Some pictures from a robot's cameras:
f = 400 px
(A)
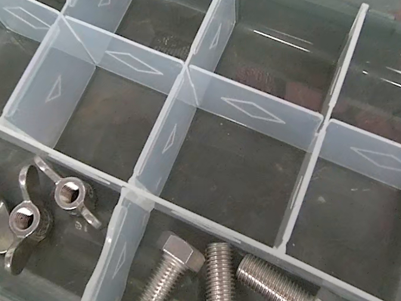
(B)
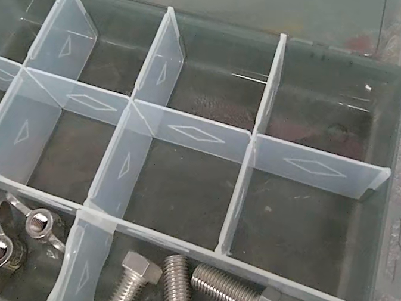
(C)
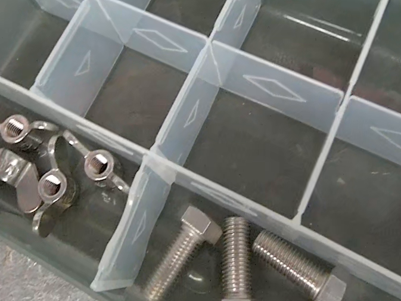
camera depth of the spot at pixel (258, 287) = 21.7cm
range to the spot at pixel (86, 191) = 24.9cm
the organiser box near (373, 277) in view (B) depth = 19.2cm
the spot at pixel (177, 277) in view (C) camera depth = 21.4cm
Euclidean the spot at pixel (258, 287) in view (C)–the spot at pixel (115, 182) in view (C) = 9.4cm
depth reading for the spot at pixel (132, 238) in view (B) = 25.8cm
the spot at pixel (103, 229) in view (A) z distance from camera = 23.7cm
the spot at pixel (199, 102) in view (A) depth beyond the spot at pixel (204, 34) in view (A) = 3.6cm
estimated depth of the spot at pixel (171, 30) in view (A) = 26.8cm
